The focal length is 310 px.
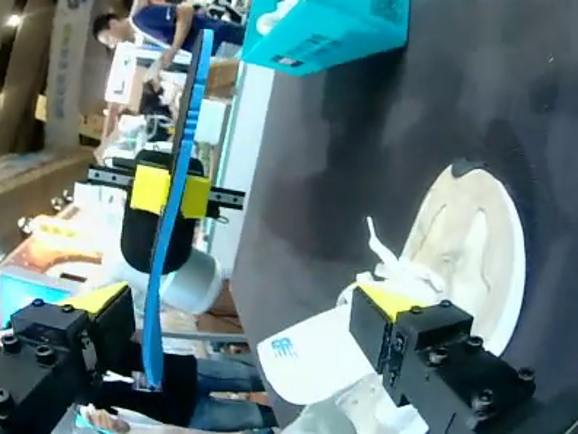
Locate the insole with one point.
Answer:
[156,293]

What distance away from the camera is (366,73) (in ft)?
1.314

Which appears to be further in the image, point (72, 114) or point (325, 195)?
point (72, 114)

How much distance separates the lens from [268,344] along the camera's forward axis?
0.660 ft

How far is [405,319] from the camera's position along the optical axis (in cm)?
8.4

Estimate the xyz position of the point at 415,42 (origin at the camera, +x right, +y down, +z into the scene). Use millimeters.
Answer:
(160, -198, 300)

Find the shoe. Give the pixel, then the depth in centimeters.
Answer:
(440, 258), 18.6 centimeters

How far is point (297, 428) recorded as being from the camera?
0.236 meters

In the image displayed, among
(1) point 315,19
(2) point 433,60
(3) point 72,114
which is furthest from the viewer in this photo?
(3) point 72,114

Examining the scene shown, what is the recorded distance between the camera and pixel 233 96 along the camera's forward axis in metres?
1.298

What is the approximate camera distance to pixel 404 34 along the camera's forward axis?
308 millimetres

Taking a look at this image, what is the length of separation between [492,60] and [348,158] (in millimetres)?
256

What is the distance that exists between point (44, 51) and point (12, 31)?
1.090 m

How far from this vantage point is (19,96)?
4429 millimetres

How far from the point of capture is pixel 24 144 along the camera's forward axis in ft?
16.588

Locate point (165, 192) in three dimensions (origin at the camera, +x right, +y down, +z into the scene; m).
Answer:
(-0.069, -0.013, 0.162)

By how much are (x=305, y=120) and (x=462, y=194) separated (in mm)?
457

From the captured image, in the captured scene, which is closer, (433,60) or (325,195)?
(433,60)

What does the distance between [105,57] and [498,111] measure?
6905mm
